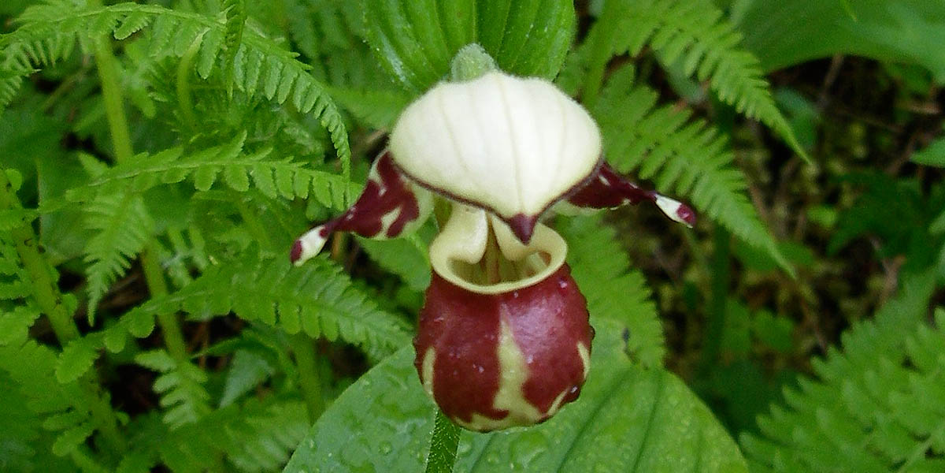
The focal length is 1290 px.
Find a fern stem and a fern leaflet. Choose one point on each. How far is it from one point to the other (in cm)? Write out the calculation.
Fern stem: pixel (123, 156), depth ≈ 23.9 cm
Fern leaflet: pixel (291, 303), depth ≈ 22.7 cm
Difference across the image ≈ 4.2 cm
Depth difference = 23.9 - 22.7 = 1.2 cm
Total distance = sqrt(difference across the image^2 + depth difference^2) = sqrt(4.2^2 + 1.2^2) = 4.4 cm
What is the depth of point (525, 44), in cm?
20.8
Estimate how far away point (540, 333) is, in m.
0.181
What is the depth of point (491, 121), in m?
0.177
